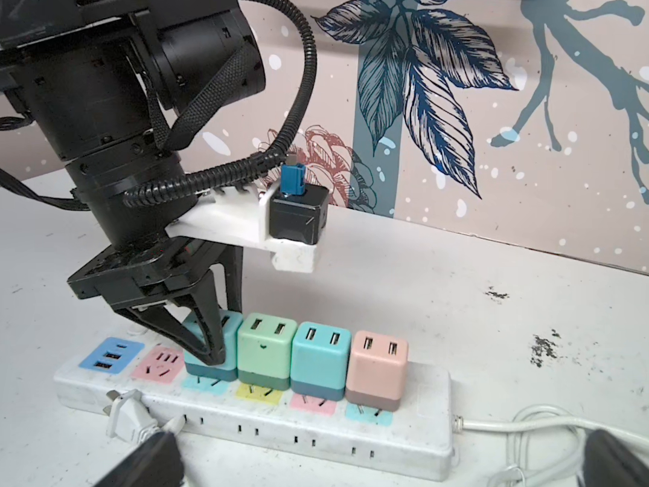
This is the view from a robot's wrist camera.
If a flashlight at the white power strip @ (401, 441) were aimed straight at the blue square socket block @ (223, 370), which way across the photo would its beam point, right or left?
[A] right
[B] left

B

Sliding the blue square socket block @ (223, 370) straight sideways in the image until it meets the white power strip @ (401, 441), which direction would it travel: right or left?
[A] right
[B] left

A

